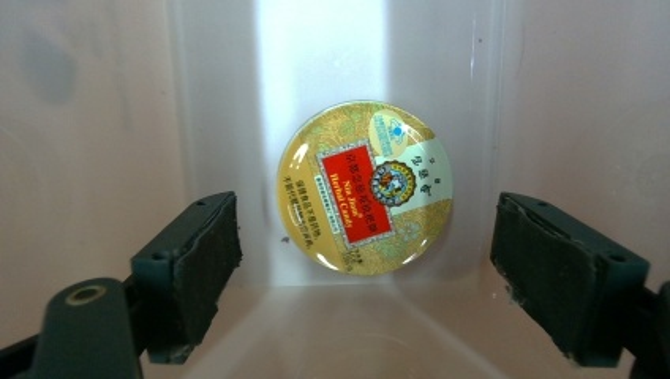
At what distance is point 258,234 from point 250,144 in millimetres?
42

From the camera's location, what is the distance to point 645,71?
5.86 inches

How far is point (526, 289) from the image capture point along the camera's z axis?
0.219ft

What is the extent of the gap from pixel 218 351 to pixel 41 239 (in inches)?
4.30

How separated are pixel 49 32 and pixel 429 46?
0.162 m

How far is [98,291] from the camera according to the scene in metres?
0.062

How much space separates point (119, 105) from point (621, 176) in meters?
0.230

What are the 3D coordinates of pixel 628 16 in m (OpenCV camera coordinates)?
(0.124, -0.073, 0.144)

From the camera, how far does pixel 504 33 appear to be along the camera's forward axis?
14.5cm

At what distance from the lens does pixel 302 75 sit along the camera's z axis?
14.9 centimetres

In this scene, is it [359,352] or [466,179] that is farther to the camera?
[466,179]

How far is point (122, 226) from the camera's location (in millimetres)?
159

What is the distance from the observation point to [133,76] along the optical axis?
14.8 cm

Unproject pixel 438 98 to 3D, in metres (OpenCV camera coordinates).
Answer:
(0.046, -0.040, 0.151)

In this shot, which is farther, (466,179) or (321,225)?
(466,179)

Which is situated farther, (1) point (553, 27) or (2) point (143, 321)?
(1) point (553, 27)

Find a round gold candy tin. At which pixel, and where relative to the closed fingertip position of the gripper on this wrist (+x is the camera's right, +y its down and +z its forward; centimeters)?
[364, 187], offset (0.3, -0.7, 2.1)

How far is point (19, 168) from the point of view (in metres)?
0.153
